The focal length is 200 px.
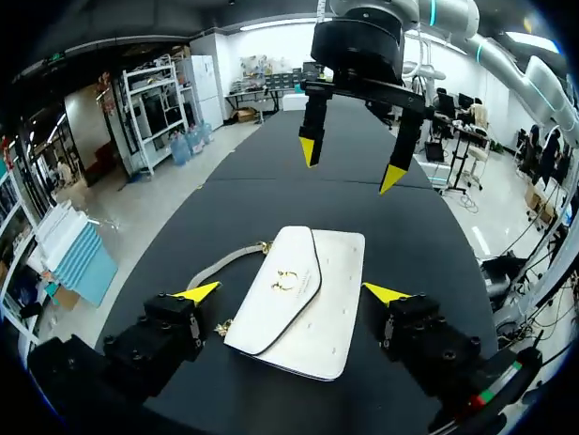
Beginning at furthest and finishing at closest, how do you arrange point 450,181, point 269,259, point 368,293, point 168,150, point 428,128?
1. point 168,150
2. point 450,181
3. point 428,128
4. point 269,259
5. point 368,293

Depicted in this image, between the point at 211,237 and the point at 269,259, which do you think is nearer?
the point at 269,259

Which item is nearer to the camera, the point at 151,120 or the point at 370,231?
the point at 370,231

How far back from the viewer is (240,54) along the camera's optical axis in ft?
13.341

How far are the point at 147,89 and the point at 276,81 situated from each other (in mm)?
3296

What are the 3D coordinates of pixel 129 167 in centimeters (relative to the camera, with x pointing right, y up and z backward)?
(-272.7, 85.1, -250.6)

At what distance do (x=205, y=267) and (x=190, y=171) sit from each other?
107.49 inches

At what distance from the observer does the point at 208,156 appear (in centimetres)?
299.7

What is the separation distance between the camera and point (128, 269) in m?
1.264

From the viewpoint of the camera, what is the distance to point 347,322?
0.612 ft

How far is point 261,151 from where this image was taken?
720 mm

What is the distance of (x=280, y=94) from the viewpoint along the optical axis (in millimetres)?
4628

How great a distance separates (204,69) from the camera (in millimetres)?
3494

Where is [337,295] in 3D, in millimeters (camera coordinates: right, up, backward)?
(55, -90, -213)

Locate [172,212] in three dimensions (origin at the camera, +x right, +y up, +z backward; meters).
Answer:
(-1.240, 0.050, -1.843)

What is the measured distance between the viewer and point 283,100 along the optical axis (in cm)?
142.7

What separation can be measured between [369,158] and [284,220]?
40.6 centimetres

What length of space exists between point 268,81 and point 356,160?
17.045ft

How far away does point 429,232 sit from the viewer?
34.6 centimetres

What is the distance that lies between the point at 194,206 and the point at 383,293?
0.493 m

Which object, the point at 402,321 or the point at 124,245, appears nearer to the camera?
the point at 402,321

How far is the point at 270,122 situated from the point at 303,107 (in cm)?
48.2

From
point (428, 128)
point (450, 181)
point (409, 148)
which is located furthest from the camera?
point (450, 181)
